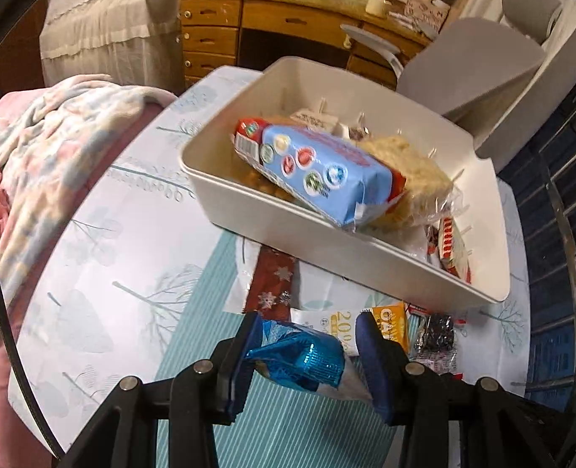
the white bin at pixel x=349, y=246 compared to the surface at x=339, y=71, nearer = the white bin at pixel x=349, y=246
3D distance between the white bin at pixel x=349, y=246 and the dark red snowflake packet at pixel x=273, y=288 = 7.4 centimetres
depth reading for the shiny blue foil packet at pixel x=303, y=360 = 8.6 centimetres
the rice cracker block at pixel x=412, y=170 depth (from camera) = 19.9 centimetres
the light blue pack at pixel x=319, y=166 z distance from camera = 16.8 centimetres
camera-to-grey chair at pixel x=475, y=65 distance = 39.3 centimetres
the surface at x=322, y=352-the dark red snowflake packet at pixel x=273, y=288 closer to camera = the surface at x=322, y=352
